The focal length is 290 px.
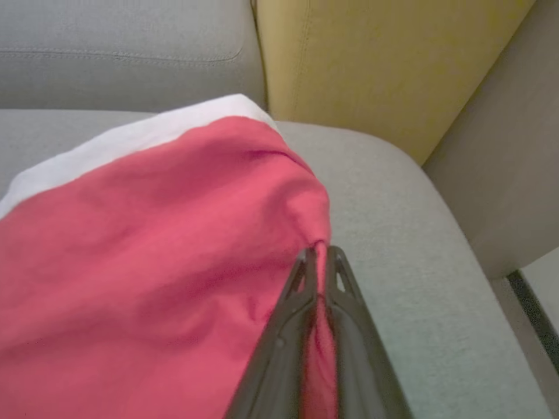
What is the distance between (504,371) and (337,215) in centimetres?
16.1

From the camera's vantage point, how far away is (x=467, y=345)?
0.564 feet

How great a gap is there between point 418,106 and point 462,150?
0.125 meters

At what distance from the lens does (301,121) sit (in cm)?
43.6

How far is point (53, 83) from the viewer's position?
405 millimetres

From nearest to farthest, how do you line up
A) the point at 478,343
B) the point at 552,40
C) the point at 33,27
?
1. the point at 478,343
2. the point at 552,40
3. the point at 33,27

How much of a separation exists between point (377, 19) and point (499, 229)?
1.166ft

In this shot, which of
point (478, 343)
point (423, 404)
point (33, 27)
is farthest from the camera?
point (33, 27)

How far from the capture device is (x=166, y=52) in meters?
0.424

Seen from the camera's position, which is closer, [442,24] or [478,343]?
[478,343]

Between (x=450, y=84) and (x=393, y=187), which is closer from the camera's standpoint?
(x=393, y=187)

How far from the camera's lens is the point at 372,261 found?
0.204 meters

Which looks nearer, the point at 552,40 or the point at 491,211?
the point at 552,40

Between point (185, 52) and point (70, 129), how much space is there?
0.752 feet

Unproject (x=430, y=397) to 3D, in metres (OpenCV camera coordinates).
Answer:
(0.087, 0.110, 0.148)

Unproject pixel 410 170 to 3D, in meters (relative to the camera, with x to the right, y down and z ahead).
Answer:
(0.145, -0.044, 0.307)

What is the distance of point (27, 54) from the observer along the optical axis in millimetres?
391

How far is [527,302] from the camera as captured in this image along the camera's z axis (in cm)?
56.7

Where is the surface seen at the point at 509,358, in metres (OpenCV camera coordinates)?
(0.161, 0.105, 0.173)

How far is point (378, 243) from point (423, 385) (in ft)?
0.333

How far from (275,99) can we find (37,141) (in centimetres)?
31.2

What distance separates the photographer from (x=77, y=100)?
16.42 inches

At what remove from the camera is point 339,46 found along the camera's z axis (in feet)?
1.140
